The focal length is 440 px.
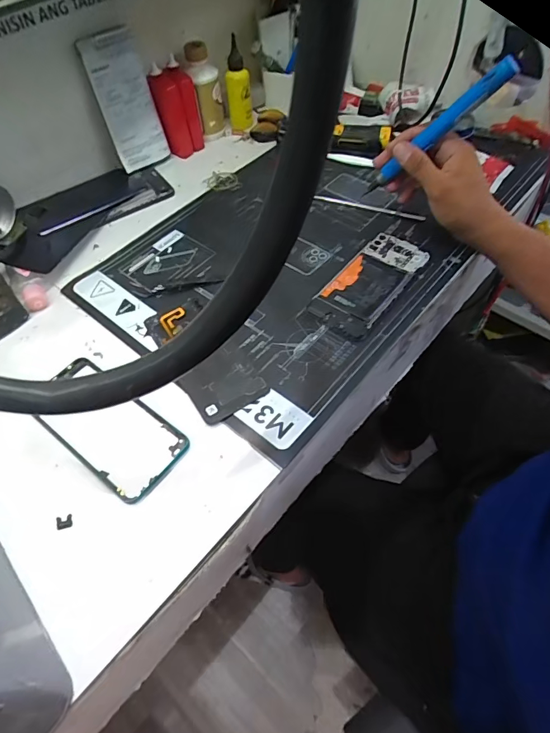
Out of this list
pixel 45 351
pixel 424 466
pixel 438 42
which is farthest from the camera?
pixel 424 466

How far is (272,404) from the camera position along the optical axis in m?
0.41

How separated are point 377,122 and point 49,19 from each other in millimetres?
453

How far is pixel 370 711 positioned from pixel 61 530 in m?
0.34

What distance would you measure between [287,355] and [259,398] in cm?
5.8

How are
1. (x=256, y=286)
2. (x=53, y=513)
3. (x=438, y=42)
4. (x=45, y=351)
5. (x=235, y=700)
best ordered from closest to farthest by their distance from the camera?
(x=256, y=286), (x=53, y=513), (x=45, y=351), (x=438, y=42), (x=235, y=700)

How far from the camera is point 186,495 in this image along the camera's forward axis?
36.7cm

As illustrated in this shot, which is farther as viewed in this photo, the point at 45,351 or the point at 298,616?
the point at 298,616

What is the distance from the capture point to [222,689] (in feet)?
3.06

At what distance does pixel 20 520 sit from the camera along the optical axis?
1.192 feet

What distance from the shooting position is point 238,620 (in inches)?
38.81

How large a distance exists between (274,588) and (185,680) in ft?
0.84

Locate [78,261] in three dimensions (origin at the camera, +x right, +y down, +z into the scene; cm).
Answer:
(-23.7, -12.6, 53.3)

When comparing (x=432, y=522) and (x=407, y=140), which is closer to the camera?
(x=407, y=140)

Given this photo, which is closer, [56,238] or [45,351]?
[45,351]

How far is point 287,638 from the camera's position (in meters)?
0.97

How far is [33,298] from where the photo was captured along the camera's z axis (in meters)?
0.48

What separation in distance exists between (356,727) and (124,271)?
0.53 metres

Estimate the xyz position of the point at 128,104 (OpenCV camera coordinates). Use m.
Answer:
(-0.193, -0.344, 0.580)

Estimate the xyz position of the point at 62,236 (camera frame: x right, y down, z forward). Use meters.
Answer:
(-0.263, -0.161, 0.546)

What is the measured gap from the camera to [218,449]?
390 millimetres

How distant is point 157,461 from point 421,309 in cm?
30.8

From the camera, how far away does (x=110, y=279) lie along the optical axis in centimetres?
51.3
